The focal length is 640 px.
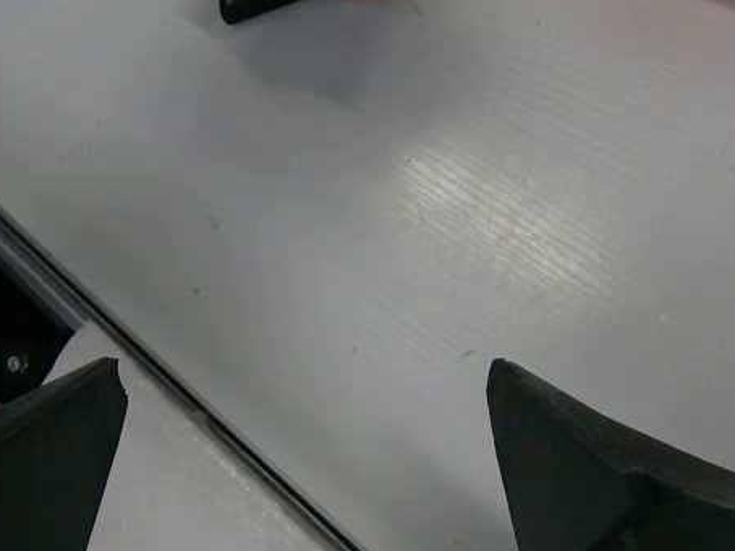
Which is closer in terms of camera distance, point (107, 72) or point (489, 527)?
point (489, 527)

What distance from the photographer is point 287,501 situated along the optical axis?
327 mm

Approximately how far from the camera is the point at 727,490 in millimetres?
77

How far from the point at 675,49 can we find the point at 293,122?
0.188 meters

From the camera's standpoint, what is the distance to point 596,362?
0.284m

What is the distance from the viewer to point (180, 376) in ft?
1.182

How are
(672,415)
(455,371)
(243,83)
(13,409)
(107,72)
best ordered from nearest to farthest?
(13,409)
(672,415)
(455,371)
(243,83)
(107,72)

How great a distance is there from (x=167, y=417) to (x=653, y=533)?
320mm

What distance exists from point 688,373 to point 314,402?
0.173 m

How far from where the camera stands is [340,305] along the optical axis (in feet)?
1.083

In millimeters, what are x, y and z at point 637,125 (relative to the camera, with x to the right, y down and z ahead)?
(119, -66, 291)

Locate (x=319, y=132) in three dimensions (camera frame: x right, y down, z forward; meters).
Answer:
(-0.026, -0.078, 0.347)

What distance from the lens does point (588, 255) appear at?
0.291 m

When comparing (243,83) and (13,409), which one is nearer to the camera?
(13,409)

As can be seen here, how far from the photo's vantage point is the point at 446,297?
0.311m

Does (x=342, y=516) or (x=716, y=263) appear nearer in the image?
(x=716, y=263)

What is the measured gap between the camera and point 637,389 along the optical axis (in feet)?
0.908

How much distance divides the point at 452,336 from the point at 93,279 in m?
0.232

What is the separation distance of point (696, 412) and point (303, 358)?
18.3 centimetres

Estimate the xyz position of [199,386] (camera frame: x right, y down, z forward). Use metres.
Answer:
(-0.095, 0.063, 0.355)

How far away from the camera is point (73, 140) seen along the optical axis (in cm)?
41.3

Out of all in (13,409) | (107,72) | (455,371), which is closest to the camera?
(13,409)

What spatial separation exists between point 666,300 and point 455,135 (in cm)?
12.3
